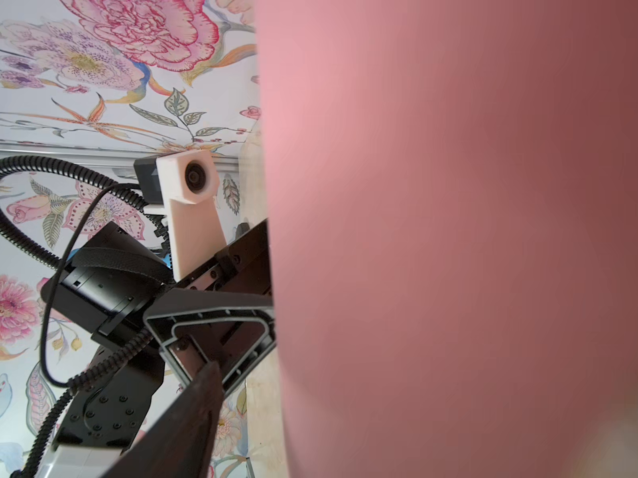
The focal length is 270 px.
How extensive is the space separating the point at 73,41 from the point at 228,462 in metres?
0.864

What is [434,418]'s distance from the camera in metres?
0.073

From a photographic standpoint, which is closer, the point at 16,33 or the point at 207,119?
the point at 16,33

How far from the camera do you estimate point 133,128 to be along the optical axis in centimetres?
47.4

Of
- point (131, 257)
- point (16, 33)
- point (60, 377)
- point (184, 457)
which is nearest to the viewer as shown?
point (184, 457)

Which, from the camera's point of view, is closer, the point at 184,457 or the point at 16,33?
the point at 184,457

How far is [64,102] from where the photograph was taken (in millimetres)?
371

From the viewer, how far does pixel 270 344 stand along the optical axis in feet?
0.433

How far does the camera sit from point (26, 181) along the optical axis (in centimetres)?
53.0

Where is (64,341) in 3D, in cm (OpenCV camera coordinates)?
(-54.8, 20.6, 56.2)

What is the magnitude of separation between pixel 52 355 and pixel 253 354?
2.290ft

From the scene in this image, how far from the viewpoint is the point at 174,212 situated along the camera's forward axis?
174 millimetres

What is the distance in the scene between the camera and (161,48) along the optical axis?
10.96 inches

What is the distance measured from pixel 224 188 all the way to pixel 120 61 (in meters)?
0.407

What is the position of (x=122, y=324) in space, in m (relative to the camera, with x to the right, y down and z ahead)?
(-0.150, 0.061, 0.200)

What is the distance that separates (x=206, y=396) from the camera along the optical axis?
82 millimetres

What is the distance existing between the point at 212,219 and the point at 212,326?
0.273 feet
